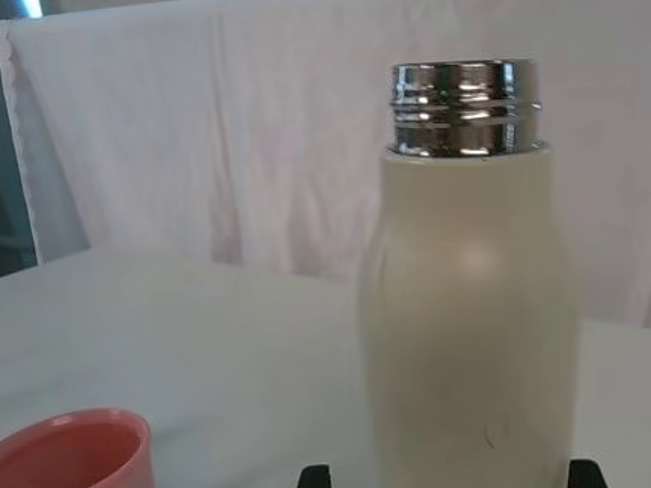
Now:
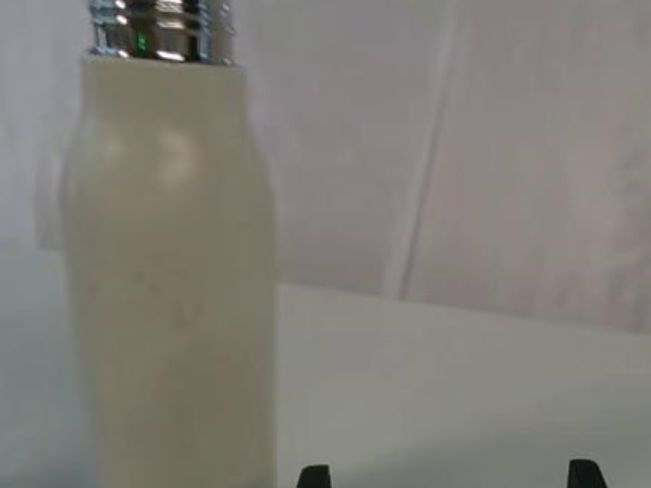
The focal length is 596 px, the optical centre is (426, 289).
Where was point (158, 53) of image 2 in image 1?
[463, 150]
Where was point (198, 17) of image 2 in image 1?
[505, 102]
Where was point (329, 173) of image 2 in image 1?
[566, 190]
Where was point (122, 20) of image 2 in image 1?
[424, 116]
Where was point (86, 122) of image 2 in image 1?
[385, 228]
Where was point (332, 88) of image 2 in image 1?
[570, 99]
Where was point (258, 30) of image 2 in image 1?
[491, 48]
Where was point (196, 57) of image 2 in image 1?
[503, 147]
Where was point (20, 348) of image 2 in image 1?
[289, 379]
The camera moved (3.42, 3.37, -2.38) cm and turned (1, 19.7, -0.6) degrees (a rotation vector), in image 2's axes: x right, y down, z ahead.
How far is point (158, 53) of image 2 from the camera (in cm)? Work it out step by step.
Same point in image 1: (463, 150)
Lens distortion: small
Without the rotation = (463, 150) rotated by (-1, -19.7, 0.6) degrees = (255, 155)
Shift in y = 155 - 53 = 102 px
Pixels from centre = 155 - 289 = -134 px
Depth = (focal length * move down - pixels from centre * move ahead) / shift = (596 * 3.37 - (-134) * (-2.38)) / 102 = (2008.52 - 318.92) / 102 = 1689.6 / 102 = 16.6 cm
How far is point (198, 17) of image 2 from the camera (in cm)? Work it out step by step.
Same point in image 1: (505, 102)
Lens distortion: small
Without the rotation = (505, 102) rotated by (-1, -19.7, 0.6) degrees = (300, 111)
Shift in x = 300 - 198 = 102 px
Pixels from centre = 300 - 426 = -126 px
Depth = (focal length * move right - pixels from centre * move ahead) / shift = (596 * 3.42 - (-126) * (-2.38)) / 102 = (2038.32 - 299.88) / 102 = 1738.44 / 102 = 17.0 cm
